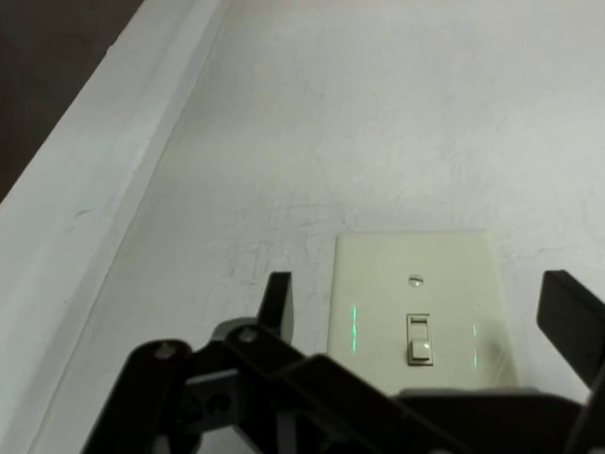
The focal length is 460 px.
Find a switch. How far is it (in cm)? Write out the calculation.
Location: (421, 296)
Edge pixels: (330, 316), (504, 307)
Size in pixels = √((504 - 330)² + (316 - 307)²) = 174 px
Actual size ≈ 7.8 cm
Distance = focal length · actual size / size in pixels = 460 · 7.8 / 174 = 20.6 cm
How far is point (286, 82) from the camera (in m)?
0.344
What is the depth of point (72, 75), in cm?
132.0
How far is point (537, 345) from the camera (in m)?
0.196
